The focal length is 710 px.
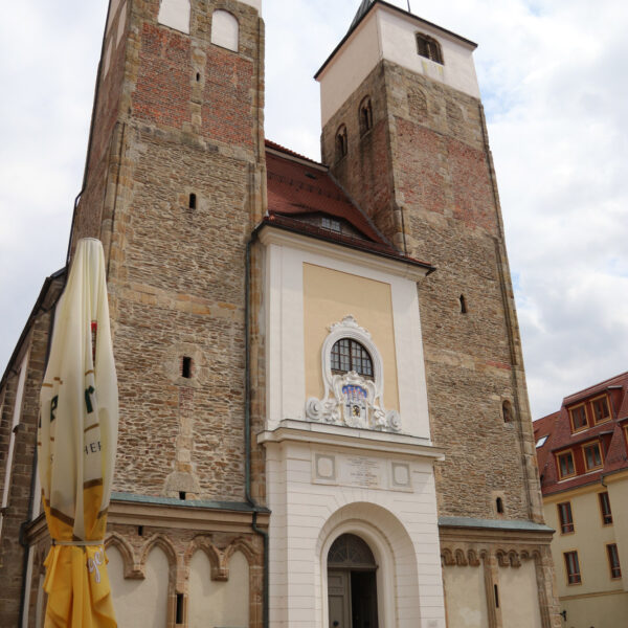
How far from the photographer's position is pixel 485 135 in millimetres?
24000

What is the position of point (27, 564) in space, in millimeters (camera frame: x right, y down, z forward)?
(-6330, 5543, 15648)

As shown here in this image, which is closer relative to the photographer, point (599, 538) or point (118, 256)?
point (118, 256)

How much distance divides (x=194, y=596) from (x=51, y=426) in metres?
6.08

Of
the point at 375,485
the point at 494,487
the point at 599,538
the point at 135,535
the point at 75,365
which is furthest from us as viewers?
the point at 599,538

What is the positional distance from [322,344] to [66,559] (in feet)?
30.0

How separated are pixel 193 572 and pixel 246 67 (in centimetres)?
1320

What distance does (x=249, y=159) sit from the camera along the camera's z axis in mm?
18078

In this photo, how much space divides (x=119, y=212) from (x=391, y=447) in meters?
7.89

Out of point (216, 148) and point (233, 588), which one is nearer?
point (233, 588)

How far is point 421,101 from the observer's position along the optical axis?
2302 cm

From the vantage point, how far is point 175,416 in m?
14.3

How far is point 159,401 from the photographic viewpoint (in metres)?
14.3

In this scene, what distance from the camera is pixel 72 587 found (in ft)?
25.5

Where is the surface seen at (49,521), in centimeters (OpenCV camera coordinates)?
(-299, 235, 802)

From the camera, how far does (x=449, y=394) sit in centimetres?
1850

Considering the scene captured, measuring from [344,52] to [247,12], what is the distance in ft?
20.1

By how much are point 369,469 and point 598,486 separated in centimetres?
1607

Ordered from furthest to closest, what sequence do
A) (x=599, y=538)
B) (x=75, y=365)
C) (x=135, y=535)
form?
(x=599, y=538)
(x=135, y=535)
(x=75, y=365)

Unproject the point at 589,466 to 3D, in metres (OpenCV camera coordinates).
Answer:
(11.22, 6.20, 28.80)

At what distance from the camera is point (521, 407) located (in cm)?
1972

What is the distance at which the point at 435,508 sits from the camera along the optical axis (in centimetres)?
1599

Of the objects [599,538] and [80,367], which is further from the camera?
[599,538]
